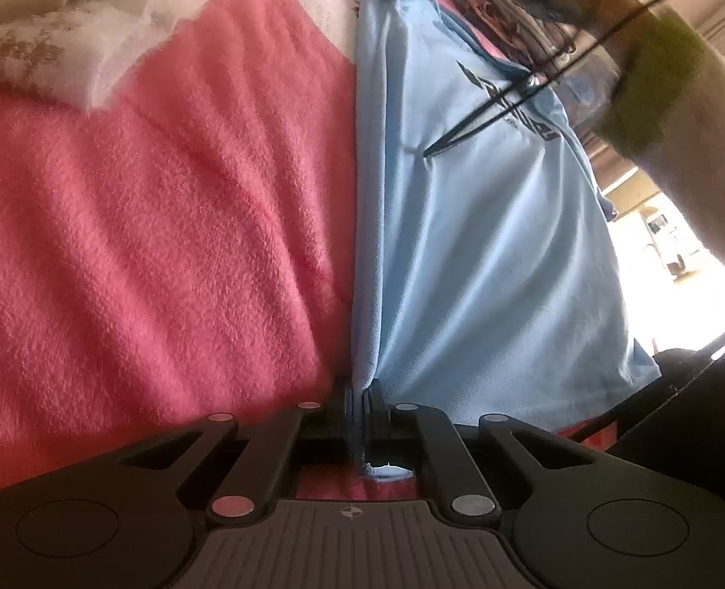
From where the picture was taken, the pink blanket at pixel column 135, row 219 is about 11.3 centimeters away.
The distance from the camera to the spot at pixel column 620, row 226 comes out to 182.3 centimeters.
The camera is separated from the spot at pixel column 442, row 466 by 7.7 centimeters.
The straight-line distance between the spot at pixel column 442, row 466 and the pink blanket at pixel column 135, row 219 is 11.2 centimeters.
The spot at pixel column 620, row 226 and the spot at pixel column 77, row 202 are 227.7 centimeters apart.
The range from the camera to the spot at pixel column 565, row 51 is 64.8 centimeters.
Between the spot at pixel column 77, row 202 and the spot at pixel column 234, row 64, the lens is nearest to the spot at pixel column 77, row 202.
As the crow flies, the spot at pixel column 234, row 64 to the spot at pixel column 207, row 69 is 1.5 centimeters.
